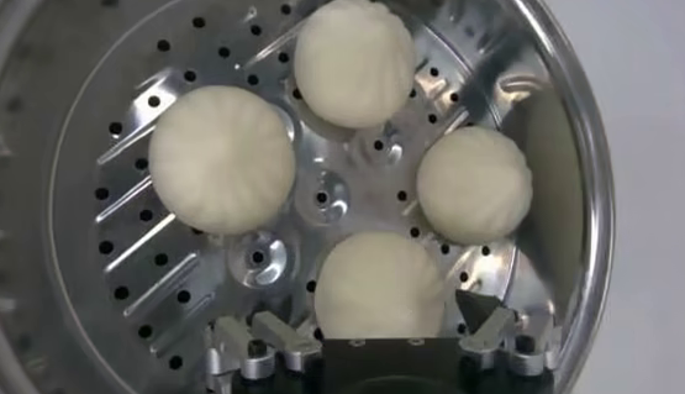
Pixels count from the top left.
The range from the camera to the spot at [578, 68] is 225mm.
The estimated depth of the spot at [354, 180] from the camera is 253mm.
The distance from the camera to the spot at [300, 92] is 239mm.
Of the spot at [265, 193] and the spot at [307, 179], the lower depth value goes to the spot at [265, 193].
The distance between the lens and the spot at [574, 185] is 230mm.
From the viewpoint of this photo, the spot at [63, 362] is 177mm away.
